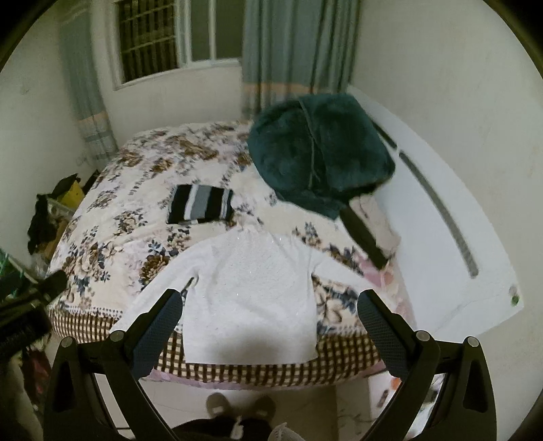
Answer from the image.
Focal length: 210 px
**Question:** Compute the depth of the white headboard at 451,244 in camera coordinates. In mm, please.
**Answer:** 516 millimeters.

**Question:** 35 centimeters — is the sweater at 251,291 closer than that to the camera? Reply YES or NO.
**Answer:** NO.

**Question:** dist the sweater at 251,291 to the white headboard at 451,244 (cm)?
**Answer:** 72.7 centimeters.

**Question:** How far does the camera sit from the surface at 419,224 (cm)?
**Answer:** 68.5 centimeters.

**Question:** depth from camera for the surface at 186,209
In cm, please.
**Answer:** 90.0 centimeters.

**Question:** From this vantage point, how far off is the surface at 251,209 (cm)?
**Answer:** 97.5 centimeters.

